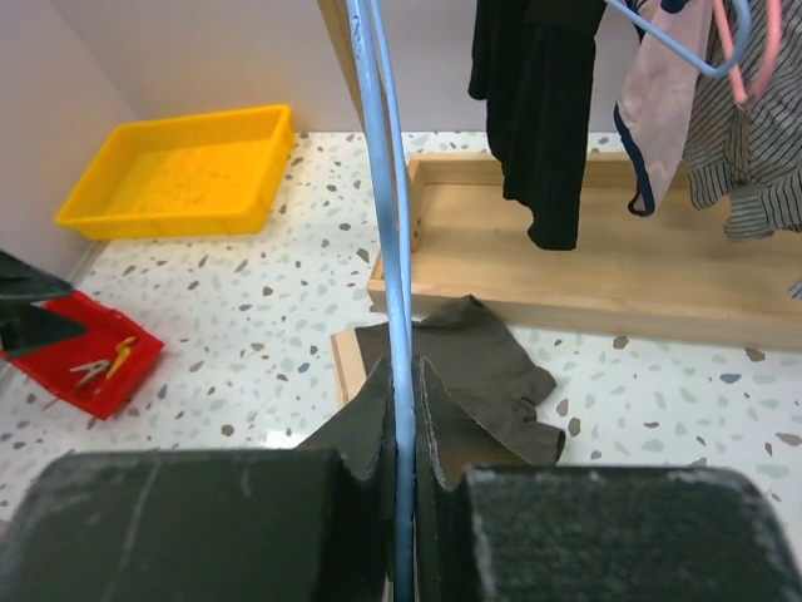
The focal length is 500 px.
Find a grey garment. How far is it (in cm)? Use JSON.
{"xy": [491, 376], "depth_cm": 54.9}
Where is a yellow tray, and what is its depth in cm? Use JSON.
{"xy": [198, 174], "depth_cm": 88.5}
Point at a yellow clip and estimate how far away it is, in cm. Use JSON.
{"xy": [123, 348], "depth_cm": 67.1}
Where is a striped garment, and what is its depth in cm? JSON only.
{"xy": [742, 156], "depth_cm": 45.1}
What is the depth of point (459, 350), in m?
0.581
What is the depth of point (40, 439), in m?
0.655
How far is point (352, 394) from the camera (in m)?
0.588
